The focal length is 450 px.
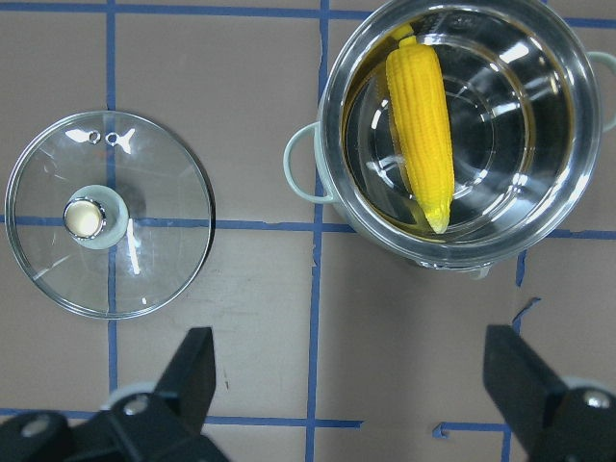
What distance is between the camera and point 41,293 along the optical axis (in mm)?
531

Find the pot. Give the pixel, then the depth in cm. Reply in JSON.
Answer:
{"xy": [327, 154], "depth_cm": 38.2}

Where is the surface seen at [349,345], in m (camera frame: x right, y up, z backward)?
(0.040, -0.138, -0.536)

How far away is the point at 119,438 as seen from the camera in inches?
3.52

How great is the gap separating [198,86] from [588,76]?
386 mm

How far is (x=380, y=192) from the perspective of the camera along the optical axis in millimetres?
471

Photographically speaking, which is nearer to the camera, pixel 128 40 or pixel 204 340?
pixel 204 340

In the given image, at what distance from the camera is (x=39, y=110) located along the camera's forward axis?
512 millimetres

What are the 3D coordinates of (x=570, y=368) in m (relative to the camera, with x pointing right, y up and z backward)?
(0.305, -0.166, -0.538)

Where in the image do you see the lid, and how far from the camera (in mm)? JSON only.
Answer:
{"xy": [109, 226], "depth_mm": 473}

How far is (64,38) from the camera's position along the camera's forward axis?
1.654ft

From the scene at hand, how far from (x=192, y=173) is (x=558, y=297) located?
452 millimetres

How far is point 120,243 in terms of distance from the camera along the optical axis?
526mm

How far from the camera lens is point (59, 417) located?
98 millimetres

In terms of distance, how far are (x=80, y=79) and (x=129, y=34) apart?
76 mm

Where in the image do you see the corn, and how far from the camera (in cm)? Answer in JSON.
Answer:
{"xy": [423, 144], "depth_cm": 41.9}

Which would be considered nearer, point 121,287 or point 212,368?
point 212,368

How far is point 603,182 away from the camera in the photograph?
20.34 inches

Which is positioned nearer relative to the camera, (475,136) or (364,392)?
(475,136)

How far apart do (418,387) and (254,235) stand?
26.7 centimetres
